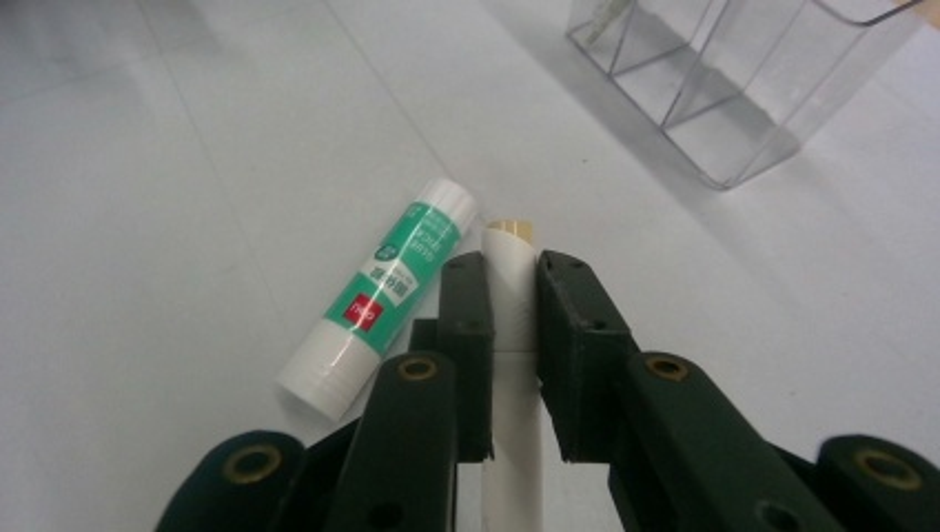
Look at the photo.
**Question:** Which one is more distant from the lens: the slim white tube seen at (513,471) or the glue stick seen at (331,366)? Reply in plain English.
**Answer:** Of the slim white tube seen at (513,471) and the glue stick seen at (331,366), the one with the larger depth is the glue stick.

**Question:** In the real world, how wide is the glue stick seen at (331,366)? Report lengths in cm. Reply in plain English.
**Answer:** The true width of the glue stick seen at (331,366) is 2.3 centimeters.

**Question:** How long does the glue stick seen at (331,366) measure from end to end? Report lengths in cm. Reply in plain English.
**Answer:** Tip to tip, the glue stick seen at (331,366) measures about 9.5 centimeters.

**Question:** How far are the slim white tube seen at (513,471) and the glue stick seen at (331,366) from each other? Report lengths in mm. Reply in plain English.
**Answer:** Between the slim white tube seen at (513,471) and the glue stick seen at (331,366), the distance is 87 millimeters.

